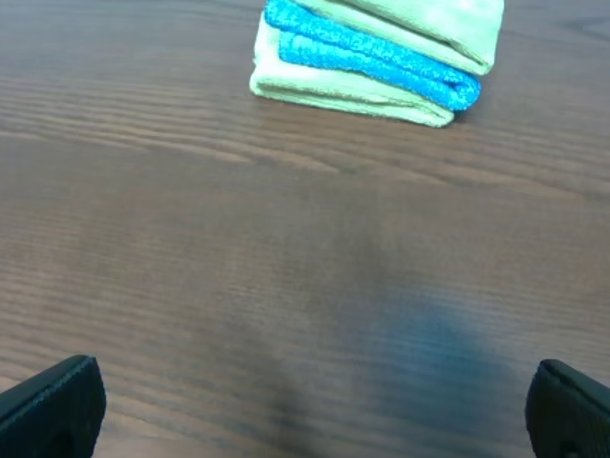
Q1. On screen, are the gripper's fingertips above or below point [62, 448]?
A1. In the shot, the gripper's fingertips are above point [62, 448].

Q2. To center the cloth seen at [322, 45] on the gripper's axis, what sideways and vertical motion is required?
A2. 0.8 cm right and 3.8 cm up should do it.

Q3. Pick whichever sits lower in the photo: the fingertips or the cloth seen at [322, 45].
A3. In the photo, the fingertips appear lower than the cloth seen at [322, 45].

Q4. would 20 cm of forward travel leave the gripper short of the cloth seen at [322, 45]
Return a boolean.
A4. true

